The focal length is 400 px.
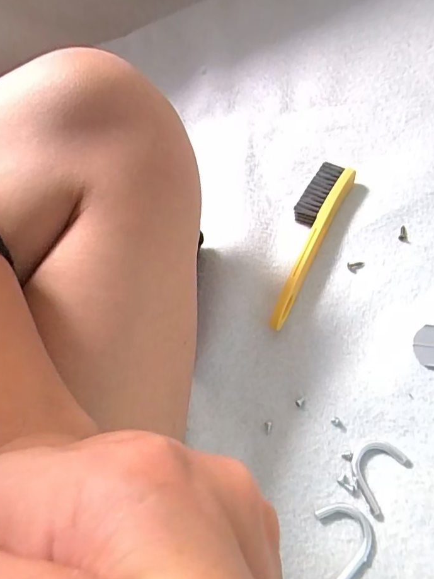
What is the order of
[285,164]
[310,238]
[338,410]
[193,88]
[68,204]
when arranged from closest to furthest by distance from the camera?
[68,204] < [338,410] < [310,238] < [285,164] < [193,88]

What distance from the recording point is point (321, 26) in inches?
20.16

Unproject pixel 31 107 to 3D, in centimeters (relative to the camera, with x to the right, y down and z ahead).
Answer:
(-9.4, -9.3, 22.8)

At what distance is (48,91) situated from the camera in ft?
0.75

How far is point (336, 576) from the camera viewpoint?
8.90 inches

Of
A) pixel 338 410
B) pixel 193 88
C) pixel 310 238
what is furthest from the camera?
pixel 193 88

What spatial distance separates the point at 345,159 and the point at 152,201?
0.24 metres

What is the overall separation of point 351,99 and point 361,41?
0.11 m

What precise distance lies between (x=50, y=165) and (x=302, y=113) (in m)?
0.30

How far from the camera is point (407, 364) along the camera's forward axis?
0.28 meters

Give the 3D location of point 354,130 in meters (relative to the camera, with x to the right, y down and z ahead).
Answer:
(0.143, -0.162, 0.412)

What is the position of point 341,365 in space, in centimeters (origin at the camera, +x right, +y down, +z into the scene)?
(9.6, 5.8, 29.4)

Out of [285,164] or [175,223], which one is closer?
[175,223]

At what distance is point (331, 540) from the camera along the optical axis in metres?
0.24

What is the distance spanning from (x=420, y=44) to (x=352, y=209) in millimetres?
262

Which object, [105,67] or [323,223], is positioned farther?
[323,223]

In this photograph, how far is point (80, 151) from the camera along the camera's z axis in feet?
0.75

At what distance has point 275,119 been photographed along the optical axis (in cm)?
43.0

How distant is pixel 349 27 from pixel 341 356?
1.417ft

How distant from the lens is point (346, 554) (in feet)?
0.76

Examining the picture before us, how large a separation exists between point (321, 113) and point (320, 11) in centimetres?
20.1

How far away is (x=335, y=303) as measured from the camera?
322 mm

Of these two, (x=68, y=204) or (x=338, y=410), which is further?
(x=338, y=410)
